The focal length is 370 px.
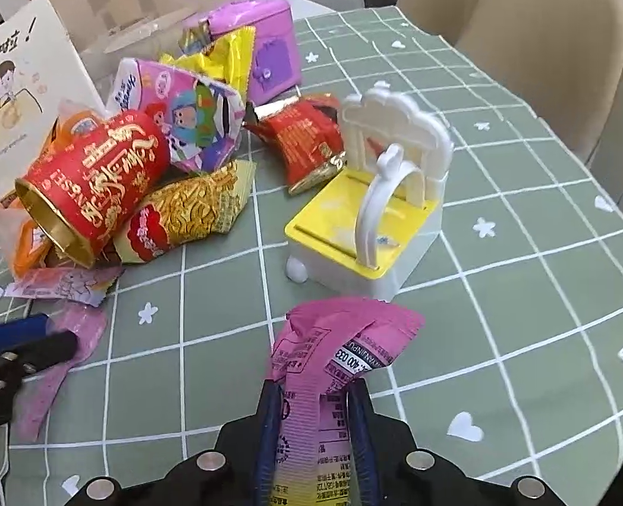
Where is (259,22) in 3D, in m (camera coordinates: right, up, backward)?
(-0.042, 0.191, -0.257)

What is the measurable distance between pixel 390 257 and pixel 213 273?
10.2 centimetres

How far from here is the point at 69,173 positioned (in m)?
0.162

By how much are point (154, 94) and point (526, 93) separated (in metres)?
0.807

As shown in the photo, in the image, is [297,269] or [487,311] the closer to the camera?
[487,311]

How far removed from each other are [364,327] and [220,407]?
0.282 ft

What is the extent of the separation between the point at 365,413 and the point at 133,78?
0.250 m

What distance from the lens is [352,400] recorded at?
9.8 cm

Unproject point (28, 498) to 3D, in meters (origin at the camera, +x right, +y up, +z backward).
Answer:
(-0.171, -0.137, -0.130)

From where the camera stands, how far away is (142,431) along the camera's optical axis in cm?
15.1

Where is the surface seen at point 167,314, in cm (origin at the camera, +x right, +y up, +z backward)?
(-8.1, -3.3, -19.3)

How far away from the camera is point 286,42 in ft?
0.957

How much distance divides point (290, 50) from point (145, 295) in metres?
0.245

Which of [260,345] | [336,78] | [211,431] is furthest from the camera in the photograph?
[336,78]

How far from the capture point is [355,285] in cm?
16.4

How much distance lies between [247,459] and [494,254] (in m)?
0.161

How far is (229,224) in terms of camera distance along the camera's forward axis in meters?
0.217

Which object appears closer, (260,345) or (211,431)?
(211,431)

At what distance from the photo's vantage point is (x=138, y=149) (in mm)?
192

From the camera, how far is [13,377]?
0.414ft

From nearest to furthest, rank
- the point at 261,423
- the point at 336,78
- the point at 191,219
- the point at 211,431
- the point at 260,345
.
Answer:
the point at 261,423 < the point at 211,431 < the point at 260,345 < the point at 191,219 < the point at 336,78

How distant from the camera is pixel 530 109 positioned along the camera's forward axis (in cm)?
25.9

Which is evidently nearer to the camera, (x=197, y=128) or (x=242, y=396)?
(x=242, y=396)
